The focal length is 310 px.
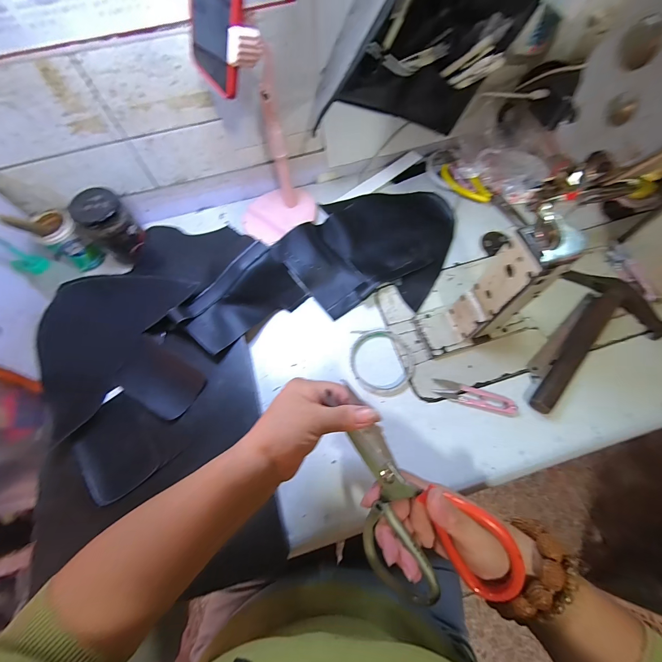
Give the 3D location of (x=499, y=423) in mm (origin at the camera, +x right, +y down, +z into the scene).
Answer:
(210, 115, 389)

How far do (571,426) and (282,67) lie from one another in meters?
0.582

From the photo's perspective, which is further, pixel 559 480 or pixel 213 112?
pixel 559 480

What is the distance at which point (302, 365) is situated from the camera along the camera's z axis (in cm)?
42.8

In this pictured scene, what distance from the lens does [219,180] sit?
0.518 meters

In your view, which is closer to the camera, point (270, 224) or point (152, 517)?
point (152, 517)

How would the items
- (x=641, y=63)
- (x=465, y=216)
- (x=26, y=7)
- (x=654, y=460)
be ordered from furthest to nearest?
(x=654, y=460)
(x=465, y=216)
(x=26, y=7)
(x=641, y=63)

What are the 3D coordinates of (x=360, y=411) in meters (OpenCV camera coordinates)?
(0.025, 0.066, 0.258)

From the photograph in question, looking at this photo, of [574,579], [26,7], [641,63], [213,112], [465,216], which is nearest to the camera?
[641,63]

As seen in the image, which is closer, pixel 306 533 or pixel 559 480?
pixel 306 533

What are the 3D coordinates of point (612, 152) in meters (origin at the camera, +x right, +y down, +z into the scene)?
(0.166, -0.105, 0.185)

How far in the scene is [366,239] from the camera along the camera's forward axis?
506mm

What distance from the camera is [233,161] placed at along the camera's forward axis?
1.634 ft

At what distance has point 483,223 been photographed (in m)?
0.504

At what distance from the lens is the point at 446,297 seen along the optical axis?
0.456 metres

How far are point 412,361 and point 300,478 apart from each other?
0.204 m

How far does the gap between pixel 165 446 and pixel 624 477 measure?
53.25 inches

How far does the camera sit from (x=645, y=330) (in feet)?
1.413

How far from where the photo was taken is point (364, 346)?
431mm

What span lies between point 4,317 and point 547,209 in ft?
1.963

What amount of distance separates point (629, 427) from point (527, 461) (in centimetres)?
14.7

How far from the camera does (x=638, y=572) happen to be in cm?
86.1

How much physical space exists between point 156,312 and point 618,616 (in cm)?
53.0
